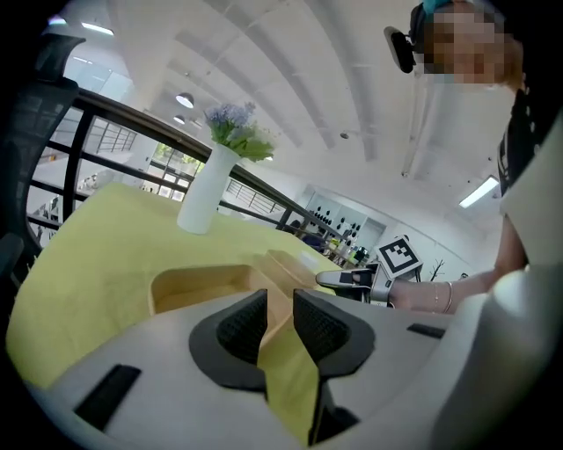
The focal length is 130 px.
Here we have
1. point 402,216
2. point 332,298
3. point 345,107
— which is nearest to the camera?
point 332,298

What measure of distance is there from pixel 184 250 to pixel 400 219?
4266mm

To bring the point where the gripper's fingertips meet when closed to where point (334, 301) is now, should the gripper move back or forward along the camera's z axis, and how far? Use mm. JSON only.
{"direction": "back", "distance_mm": 34}

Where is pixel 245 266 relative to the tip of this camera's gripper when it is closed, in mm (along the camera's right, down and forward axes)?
(-73, 22, 113)

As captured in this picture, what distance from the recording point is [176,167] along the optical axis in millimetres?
4373

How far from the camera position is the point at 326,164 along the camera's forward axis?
171.15 inches

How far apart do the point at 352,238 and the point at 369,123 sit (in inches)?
151.43

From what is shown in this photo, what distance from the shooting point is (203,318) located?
59mm

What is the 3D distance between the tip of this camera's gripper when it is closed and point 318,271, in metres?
0.51

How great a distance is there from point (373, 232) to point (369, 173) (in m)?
2.12

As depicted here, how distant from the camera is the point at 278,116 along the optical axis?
147.10 inches

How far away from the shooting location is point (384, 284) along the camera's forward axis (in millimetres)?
162

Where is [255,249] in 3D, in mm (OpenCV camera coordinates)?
(-94, 87, 447)

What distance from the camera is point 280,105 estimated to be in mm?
3194

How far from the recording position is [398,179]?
3017mm

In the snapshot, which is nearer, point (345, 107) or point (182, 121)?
point (345, 107)

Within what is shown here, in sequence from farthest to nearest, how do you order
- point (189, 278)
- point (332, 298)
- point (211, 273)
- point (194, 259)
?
point (194, 259) > point (211, 273) > point (189, 278) > point (332, 298)

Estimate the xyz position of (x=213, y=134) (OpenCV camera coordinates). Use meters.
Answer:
(-0.154, -0.200, 0.241)

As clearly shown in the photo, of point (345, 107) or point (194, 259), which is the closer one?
point (194, 259)

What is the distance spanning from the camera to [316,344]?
0.07 m

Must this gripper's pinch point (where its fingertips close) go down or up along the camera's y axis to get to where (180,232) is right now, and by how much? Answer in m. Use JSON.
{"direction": "up", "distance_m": 0.033}

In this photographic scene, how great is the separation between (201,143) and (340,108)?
3.51 metres

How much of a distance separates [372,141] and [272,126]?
11.701ft

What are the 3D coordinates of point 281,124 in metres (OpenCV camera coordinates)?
(-0.062, -3.590, 4.105)

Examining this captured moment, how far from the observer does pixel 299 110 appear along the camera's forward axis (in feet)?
10.23

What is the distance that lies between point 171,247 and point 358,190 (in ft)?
14.43

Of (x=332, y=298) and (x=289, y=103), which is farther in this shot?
(x=289, y=103)
